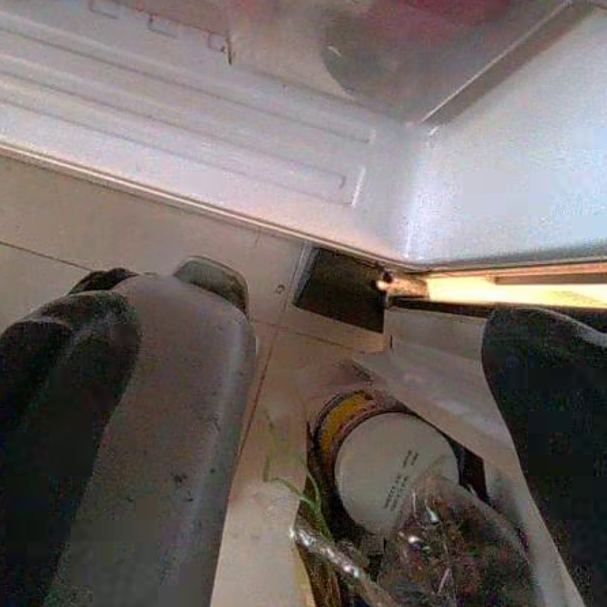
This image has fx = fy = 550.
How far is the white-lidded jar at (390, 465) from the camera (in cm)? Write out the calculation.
True span ≈ 7.1 cm
Endpoints: (360, 423), (409, 492)
Apparent span = sqrt((409 - 360)^2 + (492 - 423)^2) = 85 px
Depth = focal length * true span / apparent span = 550 * 7.1 / 85 = 45.9 cm
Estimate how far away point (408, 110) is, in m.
0.458
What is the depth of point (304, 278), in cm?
57.3
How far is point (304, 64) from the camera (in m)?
0.441
